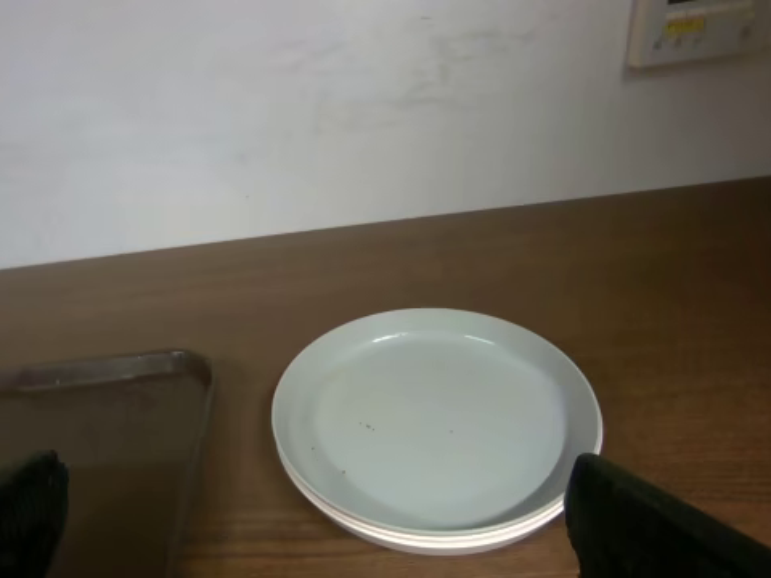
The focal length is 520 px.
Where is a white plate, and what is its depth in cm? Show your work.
Pixel: (437, 423)
Opposite edges: (273, 426), (601, 426)
Size in pixels = 601 - 273 = 328 px
Actual size ≈ 18.4 cm
Distance from the camera = focal length * actual size / size in pixels = 520 * 18.4 / 328 = 29.2 cm
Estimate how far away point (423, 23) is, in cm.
51.5
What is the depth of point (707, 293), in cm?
41.5
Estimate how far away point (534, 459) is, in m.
0.28
